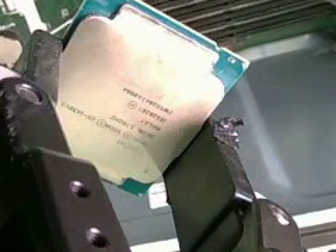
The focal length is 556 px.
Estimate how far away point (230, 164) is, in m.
0.131
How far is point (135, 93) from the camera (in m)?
0.143
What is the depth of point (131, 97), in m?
0.144
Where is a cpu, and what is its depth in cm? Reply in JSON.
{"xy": [146, 109], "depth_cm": 14.5}
